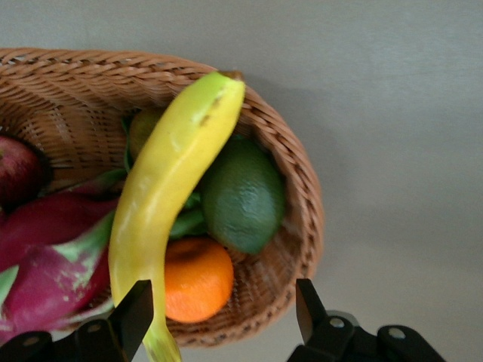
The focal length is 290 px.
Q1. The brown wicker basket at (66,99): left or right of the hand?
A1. Left

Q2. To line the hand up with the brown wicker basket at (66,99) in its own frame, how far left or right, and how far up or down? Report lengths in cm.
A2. Left: 14.0 centimeters / up: 12.0 centimeters

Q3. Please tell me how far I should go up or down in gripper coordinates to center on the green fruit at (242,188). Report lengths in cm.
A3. Up: 5.2 centimeters

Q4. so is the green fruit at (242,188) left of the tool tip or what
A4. Nope

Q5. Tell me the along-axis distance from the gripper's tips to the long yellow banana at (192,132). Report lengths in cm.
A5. 0.7 centimeters

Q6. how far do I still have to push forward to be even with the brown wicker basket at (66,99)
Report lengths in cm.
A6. 9.9 centimeters

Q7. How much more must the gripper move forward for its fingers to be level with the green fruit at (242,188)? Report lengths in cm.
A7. 3.9 centimeters

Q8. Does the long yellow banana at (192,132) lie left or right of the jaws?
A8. Left

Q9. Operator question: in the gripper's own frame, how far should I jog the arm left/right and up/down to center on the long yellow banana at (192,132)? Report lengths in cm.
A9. Left: 1.7 centimeters / up: 8.7 centimeters

